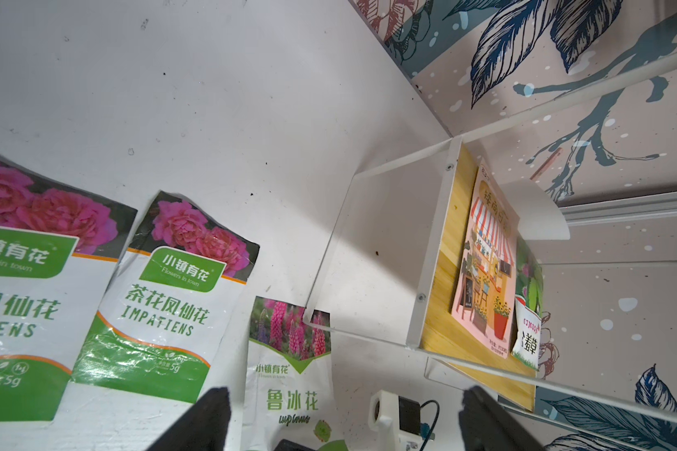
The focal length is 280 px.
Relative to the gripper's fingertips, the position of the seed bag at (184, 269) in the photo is higher.
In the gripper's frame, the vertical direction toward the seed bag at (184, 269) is down.
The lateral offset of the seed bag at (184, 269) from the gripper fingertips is 14.3 cm to the left.
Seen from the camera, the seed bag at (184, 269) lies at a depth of 24.6 cm.
